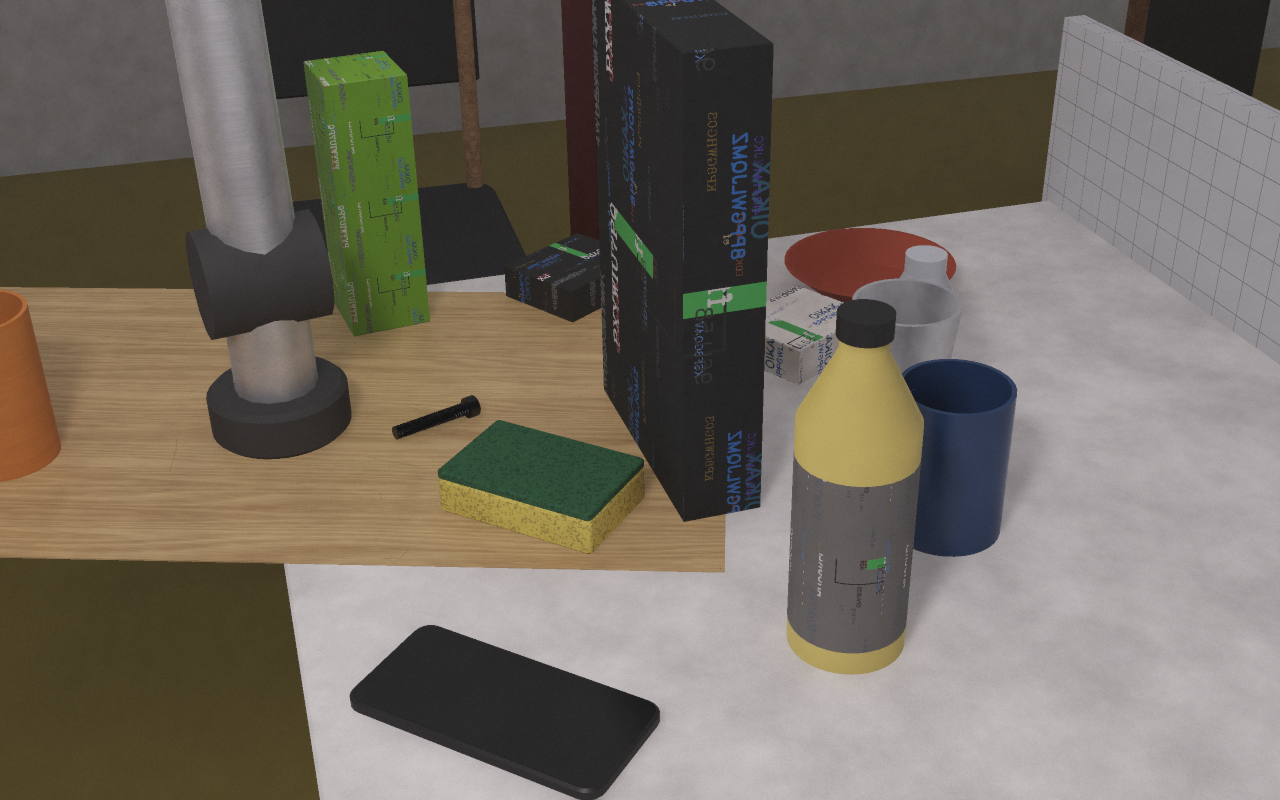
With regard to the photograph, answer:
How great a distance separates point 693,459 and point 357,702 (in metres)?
0.262

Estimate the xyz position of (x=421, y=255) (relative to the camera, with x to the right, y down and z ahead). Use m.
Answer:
(-0.173, -0.114, 1.197)

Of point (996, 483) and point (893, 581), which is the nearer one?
point (893, 581)

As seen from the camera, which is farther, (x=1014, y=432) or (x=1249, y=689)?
(x=1014, y=432)

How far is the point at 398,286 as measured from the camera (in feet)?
3.941

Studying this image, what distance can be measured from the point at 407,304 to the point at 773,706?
20.81 inches

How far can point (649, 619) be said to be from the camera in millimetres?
887

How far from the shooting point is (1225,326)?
1.201 m

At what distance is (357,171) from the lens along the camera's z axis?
1.144 metres

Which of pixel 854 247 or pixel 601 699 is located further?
pixel 854 247

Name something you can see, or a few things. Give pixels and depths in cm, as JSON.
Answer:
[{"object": "box", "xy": [368, 190], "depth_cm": 115.4}, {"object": "plate", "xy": [853, 259], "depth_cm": 130.7}]

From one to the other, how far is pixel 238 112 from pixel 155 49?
3128 millimetres

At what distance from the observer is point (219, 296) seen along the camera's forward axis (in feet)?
3.223

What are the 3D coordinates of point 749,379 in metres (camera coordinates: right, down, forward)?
(0.068, -0.013, 0.934)

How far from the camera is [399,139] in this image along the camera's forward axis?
114.6 cm

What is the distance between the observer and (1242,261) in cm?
116.8

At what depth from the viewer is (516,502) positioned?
95.1 cm

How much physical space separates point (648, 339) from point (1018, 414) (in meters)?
0.290
